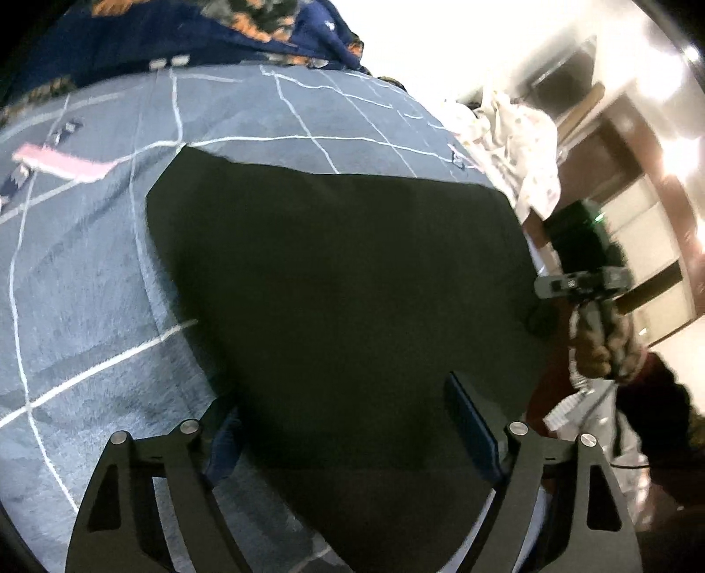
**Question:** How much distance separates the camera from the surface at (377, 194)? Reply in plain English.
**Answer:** Roughly 0.169 m from the viewpoint.

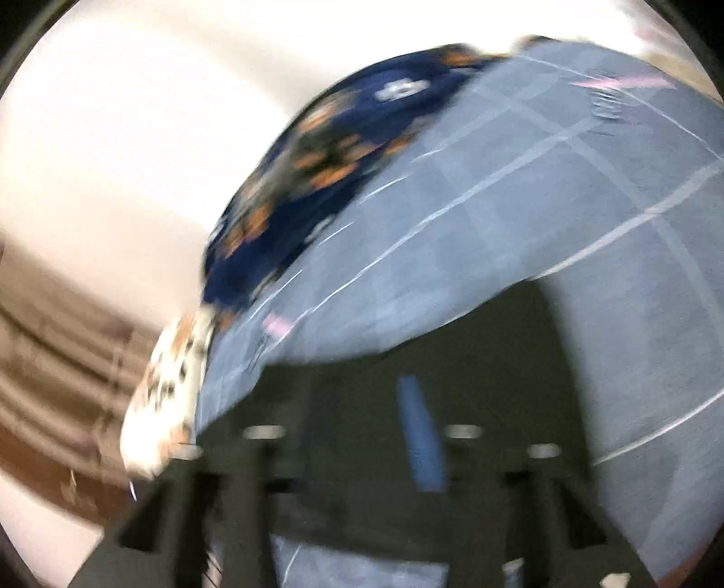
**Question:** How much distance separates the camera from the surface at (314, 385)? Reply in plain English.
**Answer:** Roughly 0.284 m from the viewpoint.

